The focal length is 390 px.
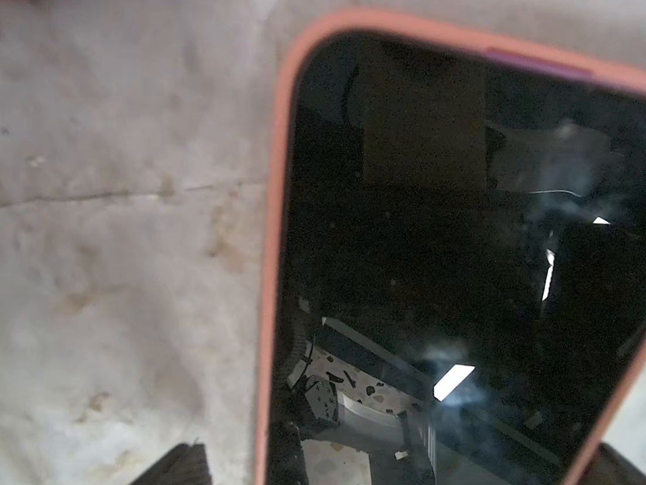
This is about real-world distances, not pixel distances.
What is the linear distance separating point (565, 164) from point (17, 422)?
0.150 meters

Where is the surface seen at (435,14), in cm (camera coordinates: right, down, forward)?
(1.9, -3.5, 6.2)

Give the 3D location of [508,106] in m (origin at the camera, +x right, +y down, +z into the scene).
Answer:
(0.029, -0.020, 0.056)

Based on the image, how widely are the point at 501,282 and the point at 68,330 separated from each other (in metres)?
0.101

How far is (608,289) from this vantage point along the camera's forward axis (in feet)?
0.208

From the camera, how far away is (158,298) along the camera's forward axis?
9.8 centimetres

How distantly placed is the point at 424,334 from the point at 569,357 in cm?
2.9

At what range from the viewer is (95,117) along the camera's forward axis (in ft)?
0.271

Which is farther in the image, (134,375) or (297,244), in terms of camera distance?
(134,375)

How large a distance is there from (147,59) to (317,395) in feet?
0.230

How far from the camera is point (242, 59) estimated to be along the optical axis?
72mm

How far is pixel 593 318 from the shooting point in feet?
0.217

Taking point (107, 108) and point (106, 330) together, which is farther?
point (106, 330)

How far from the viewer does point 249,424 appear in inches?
4.32

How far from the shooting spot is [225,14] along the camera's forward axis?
0.228ft

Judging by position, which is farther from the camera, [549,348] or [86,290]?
[86,290]

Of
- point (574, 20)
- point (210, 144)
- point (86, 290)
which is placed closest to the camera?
point (574, 20)

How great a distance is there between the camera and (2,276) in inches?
4.09

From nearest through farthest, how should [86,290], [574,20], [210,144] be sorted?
[574,20]
[210,144]
[86,290]

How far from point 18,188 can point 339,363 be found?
0.073 m

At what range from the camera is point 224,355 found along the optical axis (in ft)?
0.332

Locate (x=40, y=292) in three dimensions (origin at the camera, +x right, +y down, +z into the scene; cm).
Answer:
(-6.3, 1.1, 10.4)

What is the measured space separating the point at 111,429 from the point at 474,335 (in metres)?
0.102
